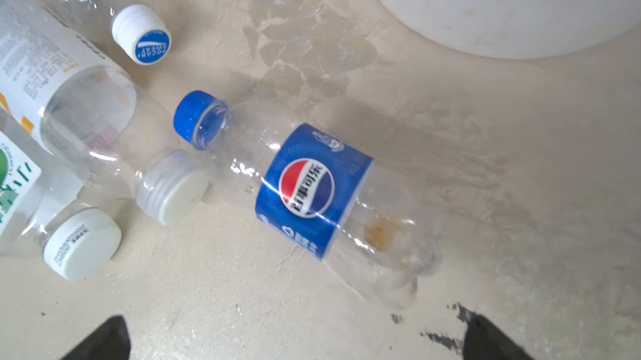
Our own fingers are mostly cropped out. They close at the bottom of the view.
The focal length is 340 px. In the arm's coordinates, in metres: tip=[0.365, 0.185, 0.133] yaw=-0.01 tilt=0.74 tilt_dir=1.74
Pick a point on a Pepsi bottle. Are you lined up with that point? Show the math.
Pepsi bottle: pixel (341, 204)
Spot straight below the gripper: (328, 297)
Gap right in the image: about 0.011 m
Gap up in the image: about 0.044 m
Image right, in the arm's axes = (cos(yaw), sin(yaw)) = (cos(-0.01), sin(-0.01)) = (1.000, -0.010)
Image up, in the arm's axes = (-sin(yaw), cos(yaw)) = (0.010, 1.000)
Move = gap right * image right + gap up * image up = 0.011 * (1.000, -0.010) + 0.044 * (0.010, 1.000) = (0.011, 0.044) m
Goal = tip + move = (0.365, 0.185) + (0.011, 0.044) = (0.376, 0.229) m
Distance to move = sqrt(0.011^2 + 0.044^2) = 0.045 m
Lined up (within 0.02 m)? 0.045 >= 0.02, so no
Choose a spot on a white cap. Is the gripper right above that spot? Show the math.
White cap: pixel (83, 241)
Spot straight below the gripper: (328, 297)
Gap right in the image: about -0.142 m
Gap up in the image: about 0.028 m
Image right, in the arm's axes = (cos(yaw), sin(yaw)) = (cos(-0.01), sin(-0.01)) = (1.000, -0.010)
Image up, in the arm's axes = (-sin(yaw), cos(yaw)) = (0.010, 1.000)
Move = gap right * image right + gap up * image up = -0.142 * (1.000, -0.010) + 0.028 * (0.010, 1.000) = (-0.142, 0.029) m
Goal = tip + move = (0.365, 0.185) + (-0.142, 0.029) = (0.223, 0.214) m
Distance to move = sqrt((-0.142)^2 + 0.029^2) = 0.145 m
Lined up (within 0.02 m)? 0.145 >= 0.02, so no
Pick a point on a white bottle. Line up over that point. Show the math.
White bottle: pixel (59, 87)
Spot straight below the gripper: (328, 297)
Gap right in the image: about -0.147 m
Gap up in the image: about 0.107 m
Image right, in the arm's axes = (cos(yaw), sin(yaw)) = (cos(-0.01), sin(-0.01)) = (1.000, -0.010)
Image up, in the arm's axes = (-sin(yaw), cos(yaw)) = (0.010, 1.000)
Move = gap right * image right + gap up * image up = -0.147 * (1.000, -0.010) + 0.107 * (0.010, 1.000) = (-0.146, 0.108) m
Goal = tip + move = (0.365, 0.185) + (-0.146, 0.108) = (0.219, 0.293) m
Distance to move = sqrt((-0.146)^2 + 0.108^2) = 0.182 m
Lined up before moving (within 0.02 m)? 0.182 >= 0.02, so no
